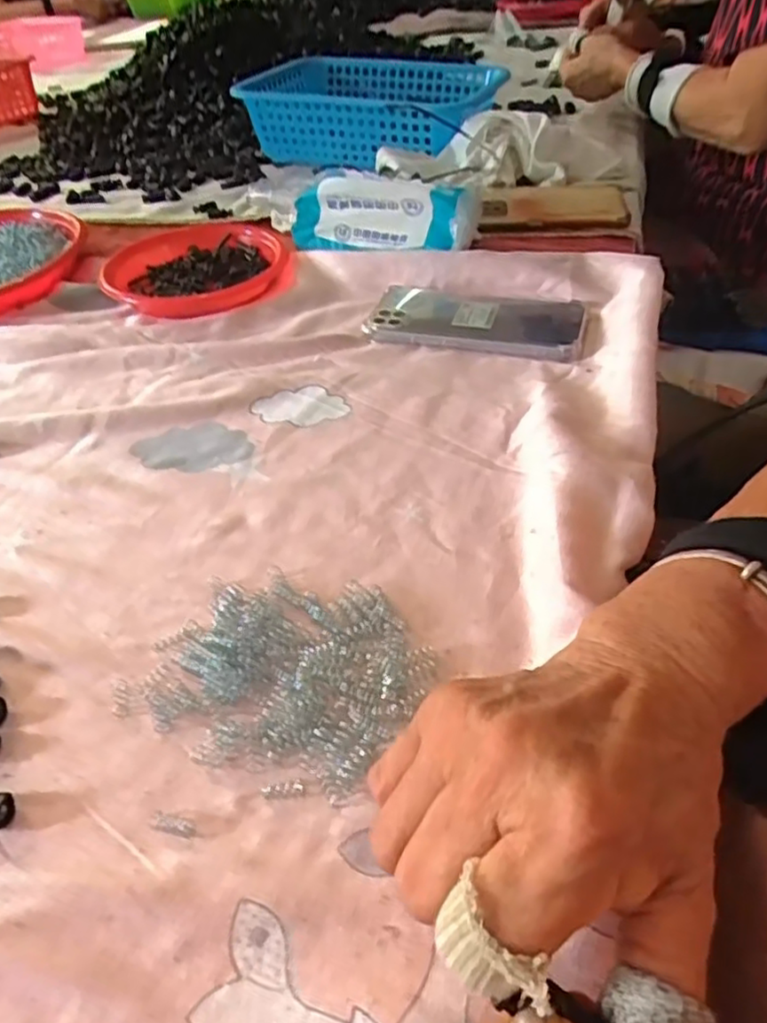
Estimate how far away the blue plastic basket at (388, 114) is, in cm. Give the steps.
Edge pixels: (231, 93), (492, 104)
Physical size ≈ 33.2 cm
Apparent size = √((492 - 231)² + (104 - 93)²) = 261 px
Focal length ≈ 650 px
Depth = focal length · physical size / apparent size = 650 · 33.2 / 261 = 82.7 cm
